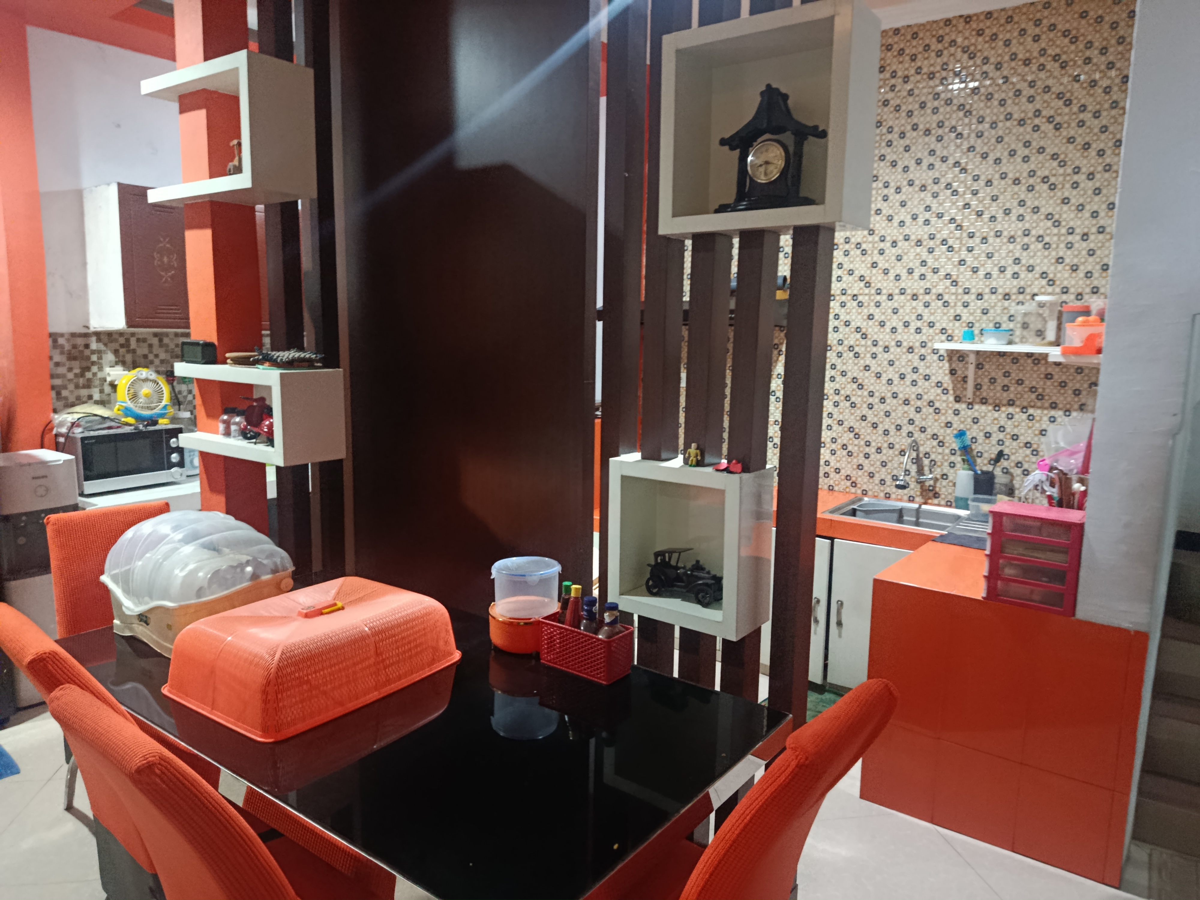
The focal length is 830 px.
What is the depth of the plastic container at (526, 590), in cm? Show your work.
Opposite edges: (491, 572), (560, 572)
True size ≈ 18.9 cm
Size in pixels = 560 − 491 = 69 px
Distance = focal length × true size / size in pixels = 830 × 18.9 / 69 = 227.3 cm
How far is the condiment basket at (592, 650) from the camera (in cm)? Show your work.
Opposite edges: (540, 647), (633, 657)
True size ≈ 24.7 cm
Size in pixels = √((633 − 540)² + (657 − 647)²) = 94 px
Distance = focal length × true size / size in pixels = 830 × 24.7 / 94 = 218.1 cm
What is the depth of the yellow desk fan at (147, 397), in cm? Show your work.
Opposite edges: (114, 409), (173, 409)
True size ≈ 30.3 cm
Size in pixels = 173 − 114 = 59 px
Distance = focal length × true size / size in pixels = 830 × 30.3 / 59 = 426.3 cm
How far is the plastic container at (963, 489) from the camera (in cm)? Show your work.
Opposite edges: (965, 468), (962, 509)
True size ≈ 19.6 cm
Size in pixels = √((965 − 962)² + (509 − 468)²) = 41 px
Distance = focal length × true size / size in pixels = 830 × 19.6 / 41 = 396.8 cm
